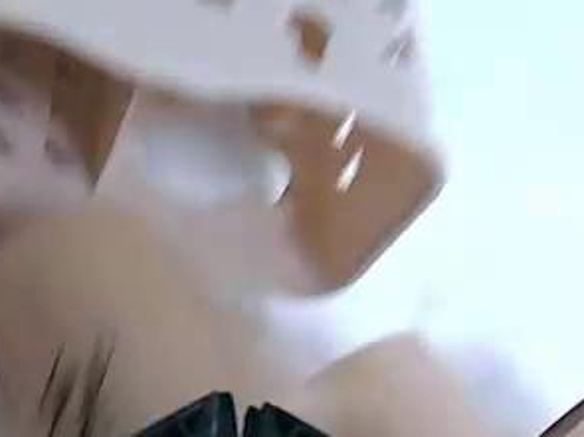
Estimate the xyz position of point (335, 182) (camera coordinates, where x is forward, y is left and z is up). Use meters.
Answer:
(0.265, -0.013, 0.010)

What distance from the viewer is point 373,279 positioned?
30.0 cm

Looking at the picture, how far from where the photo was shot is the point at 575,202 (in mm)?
361

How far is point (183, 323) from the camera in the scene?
0.597 ft

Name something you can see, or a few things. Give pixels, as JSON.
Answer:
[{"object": "tipped basket", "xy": [117, 34]}]

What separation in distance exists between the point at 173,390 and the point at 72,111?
12.7 centimetres

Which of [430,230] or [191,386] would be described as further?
[430,230]

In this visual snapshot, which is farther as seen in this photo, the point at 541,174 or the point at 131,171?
the point at 541,174

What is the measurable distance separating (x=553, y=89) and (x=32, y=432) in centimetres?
28.7

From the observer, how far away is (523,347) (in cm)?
31.2

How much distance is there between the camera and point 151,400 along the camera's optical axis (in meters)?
0.17

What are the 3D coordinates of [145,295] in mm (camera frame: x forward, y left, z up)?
(185, 30, -16)

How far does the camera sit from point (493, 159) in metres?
0.35

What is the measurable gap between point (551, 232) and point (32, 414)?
0.752ft

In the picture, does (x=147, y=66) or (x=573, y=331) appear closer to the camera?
(x=147, y=66)

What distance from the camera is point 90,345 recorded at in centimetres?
17.8

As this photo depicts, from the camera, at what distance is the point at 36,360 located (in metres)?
0.18
